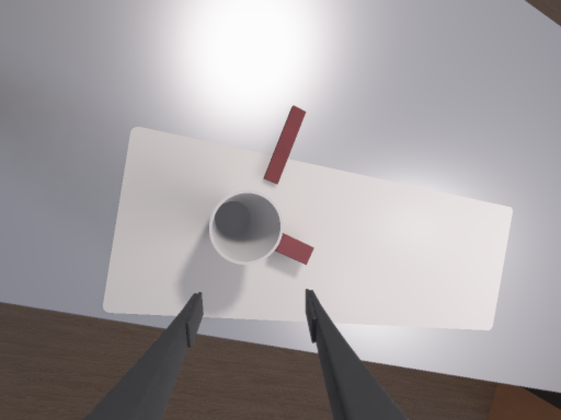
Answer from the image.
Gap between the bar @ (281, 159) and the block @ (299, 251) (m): 0.067 m
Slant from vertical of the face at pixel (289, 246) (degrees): 90 deg
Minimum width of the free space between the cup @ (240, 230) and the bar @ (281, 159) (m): 0.043 m
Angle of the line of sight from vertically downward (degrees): 17 deg
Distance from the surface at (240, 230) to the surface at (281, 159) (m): 0.116 m
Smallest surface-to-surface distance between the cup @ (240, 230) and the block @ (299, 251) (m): 0.035 m
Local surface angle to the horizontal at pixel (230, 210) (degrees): 0 deg
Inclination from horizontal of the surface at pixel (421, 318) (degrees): 0 deg
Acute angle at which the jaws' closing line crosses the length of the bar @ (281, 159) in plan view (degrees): 67 deg
